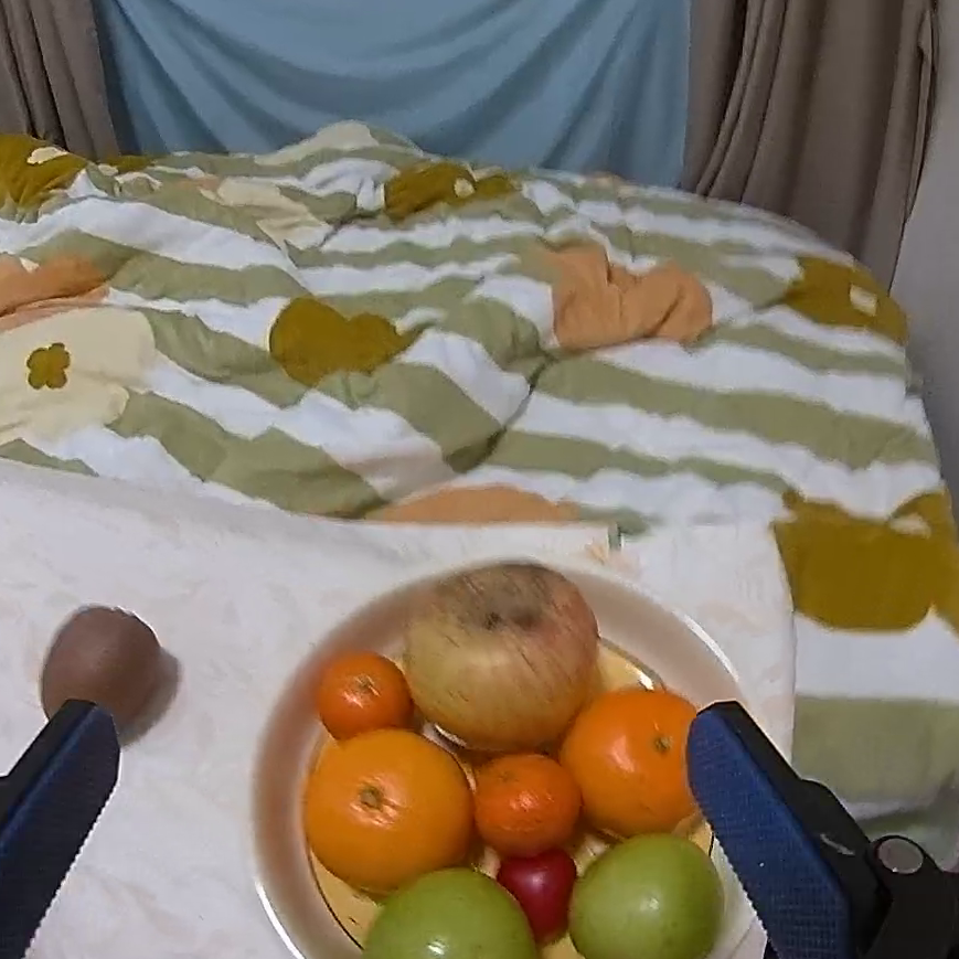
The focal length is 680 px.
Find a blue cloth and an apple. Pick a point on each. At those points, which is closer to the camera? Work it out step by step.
Blue cloth: at (397, 19), depth: about 111.4 cm
Apple: at (500, 653), depth: about 21.7 cm
Compare the depths: 21.7 < 111.4
Closer to the camera: apple
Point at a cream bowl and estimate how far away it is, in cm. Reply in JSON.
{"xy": [682, 626], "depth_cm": 25.4}
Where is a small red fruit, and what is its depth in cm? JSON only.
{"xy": [539, 885], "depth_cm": 19.6}
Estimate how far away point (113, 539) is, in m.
0.35
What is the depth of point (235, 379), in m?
0.73
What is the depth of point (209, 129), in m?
1.38
